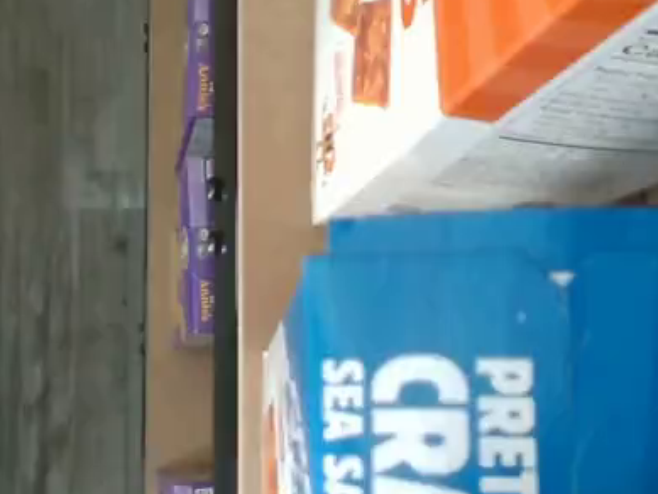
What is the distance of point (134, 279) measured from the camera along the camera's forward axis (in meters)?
1.03

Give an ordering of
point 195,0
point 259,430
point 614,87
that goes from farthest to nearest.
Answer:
point 195,0 > point 259,430 > point 614,87

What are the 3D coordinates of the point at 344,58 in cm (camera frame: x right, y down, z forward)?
(0.4, -5.3, 28.6)

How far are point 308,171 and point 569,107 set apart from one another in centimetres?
15.0

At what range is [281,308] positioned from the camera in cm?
32.4

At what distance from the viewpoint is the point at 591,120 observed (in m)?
0.20

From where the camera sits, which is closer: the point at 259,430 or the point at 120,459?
the point at 259,430

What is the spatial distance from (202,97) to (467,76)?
24.52 inches

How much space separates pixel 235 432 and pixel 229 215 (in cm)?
7.5

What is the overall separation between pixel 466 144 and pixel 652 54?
0.06 metres

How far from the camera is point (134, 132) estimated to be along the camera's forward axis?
1.05m

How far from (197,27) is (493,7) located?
0.66 meters

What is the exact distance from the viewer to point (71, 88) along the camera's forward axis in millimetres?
1046

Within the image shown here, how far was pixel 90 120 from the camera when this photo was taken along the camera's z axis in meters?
1.05

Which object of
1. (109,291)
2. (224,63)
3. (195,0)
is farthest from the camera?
(109,291)

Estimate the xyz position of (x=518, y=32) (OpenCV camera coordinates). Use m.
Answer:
(0.031, -0.035, 0.167)

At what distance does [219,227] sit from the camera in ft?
1.21

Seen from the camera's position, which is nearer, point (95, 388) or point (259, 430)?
point (259, 430)

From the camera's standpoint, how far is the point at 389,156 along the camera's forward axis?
243 mm

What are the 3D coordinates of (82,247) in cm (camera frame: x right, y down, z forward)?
(-24.9, 0.1, 102.3)

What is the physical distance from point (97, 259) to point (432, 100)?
855mm

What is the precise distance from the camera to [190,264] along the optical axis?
2.574 ft

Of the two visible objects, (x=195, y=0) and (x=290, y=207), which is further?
(x=195, y=0)
